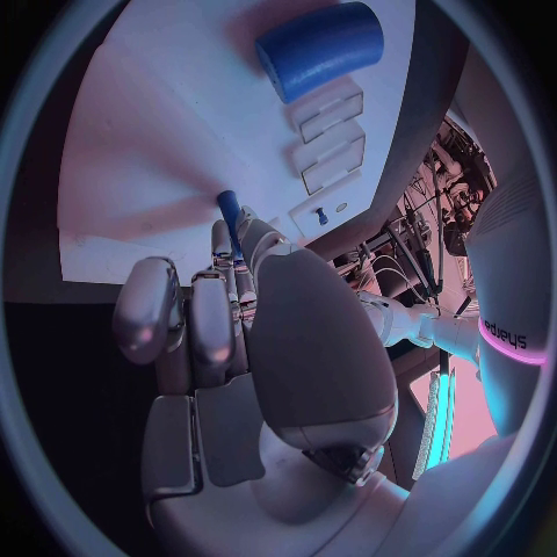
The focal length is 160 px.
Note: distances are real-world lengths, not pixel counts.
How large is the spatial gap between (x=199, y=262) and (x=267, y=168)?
0.519 ft

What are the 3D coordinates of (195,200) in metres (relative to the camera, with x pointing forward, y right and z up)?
(0.128, -0.073, 0.058)

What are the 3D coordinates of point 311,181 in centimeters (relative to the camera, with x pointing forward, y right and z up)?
(13.9, 3.6, 7.5)

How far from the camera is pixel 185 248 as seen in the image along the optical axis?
18.2cm

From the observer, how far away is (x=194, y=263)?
222mm

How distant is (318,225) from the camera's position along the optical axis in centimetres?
27.8

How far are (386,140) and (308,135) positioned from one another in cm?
13.1

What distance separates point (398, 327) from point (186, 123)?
0.509 meters

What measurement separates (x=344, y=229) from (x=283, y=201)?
0.259 metres

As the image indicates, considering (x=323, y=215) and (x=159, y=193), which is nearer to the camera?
(x=159, y=193)

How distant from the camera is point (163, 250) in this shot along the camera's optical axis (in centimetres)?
16.2

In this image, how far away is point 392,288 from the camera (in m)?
1.243

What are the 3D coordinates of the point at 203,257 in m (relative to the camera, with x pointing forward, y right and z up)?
(0.219, -0.106, 0.025)

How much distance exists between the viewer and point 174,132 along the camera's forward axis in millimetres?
71

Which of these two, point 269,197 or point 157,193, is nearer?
point 157,193

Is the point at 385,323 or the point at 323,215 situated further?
the point at 385,323

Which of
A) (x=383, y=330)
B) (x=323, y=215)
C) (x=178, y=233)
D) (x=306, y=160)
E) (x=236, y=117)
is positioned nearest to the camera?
(x=236, y=117)

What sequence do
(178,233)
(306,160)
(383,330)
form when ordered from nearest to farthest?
(306,160) → (178,233) → (383,330)

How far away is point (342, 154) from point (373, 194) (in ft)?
0.618

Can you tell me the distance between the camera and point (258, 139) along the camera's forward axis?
0.103 meters

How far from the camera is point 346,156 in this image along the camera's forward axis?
0.402 ft

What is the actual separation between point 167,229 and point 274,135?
12.7 centimetres

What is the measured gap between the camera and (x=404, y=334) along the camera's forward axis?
14.04 inches
